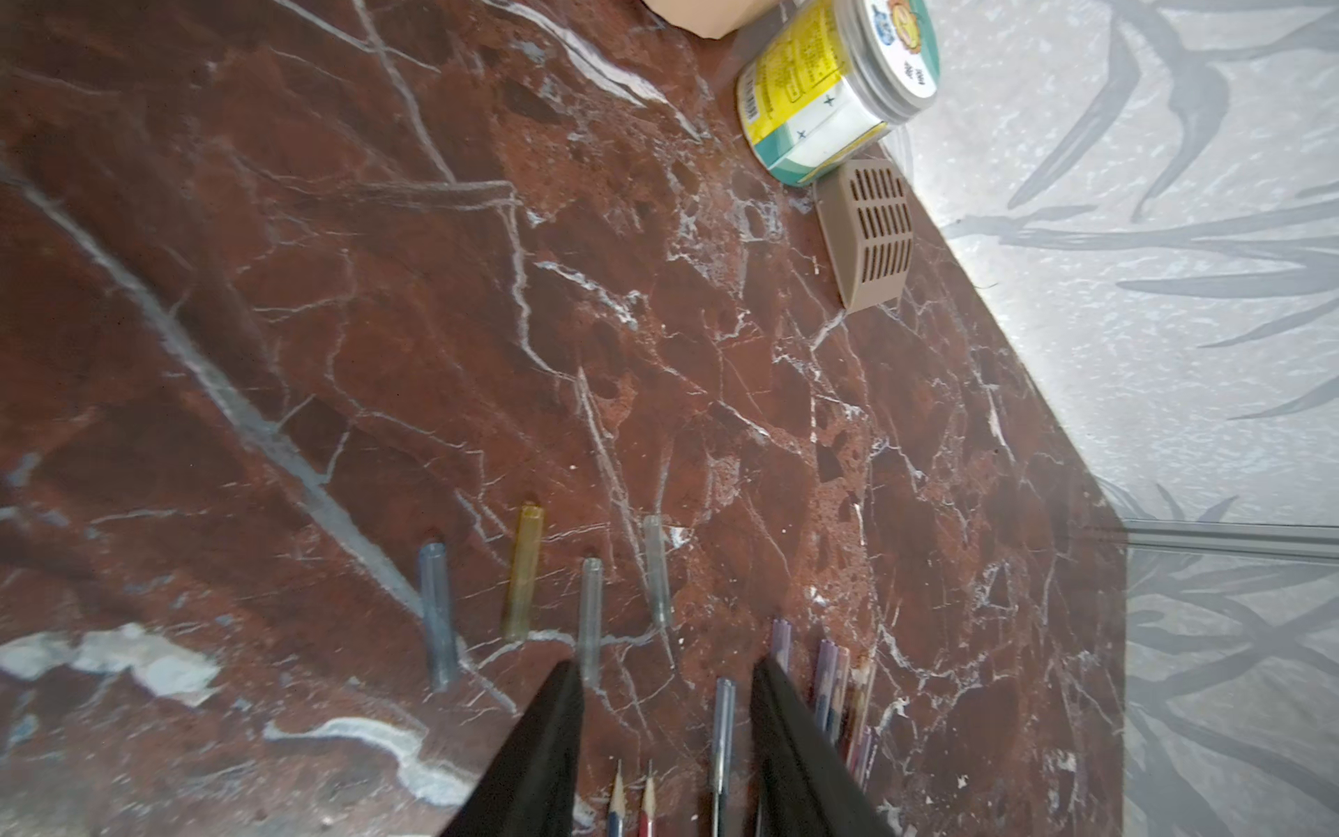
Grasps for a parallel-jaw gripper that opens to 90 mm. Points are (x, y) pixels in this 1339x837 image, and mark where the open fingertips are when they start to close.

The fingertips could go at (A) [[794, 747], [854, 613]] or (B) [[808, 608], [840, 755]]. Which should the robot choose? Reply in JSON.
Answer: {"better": "A", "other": "blocked"}

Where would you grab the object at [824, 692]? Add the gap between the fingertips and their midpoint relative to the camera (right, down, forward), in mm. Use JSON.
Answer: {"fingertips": [[821, 744], [831, 624]], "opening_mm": 63, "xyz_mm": [97, 150, 282]}

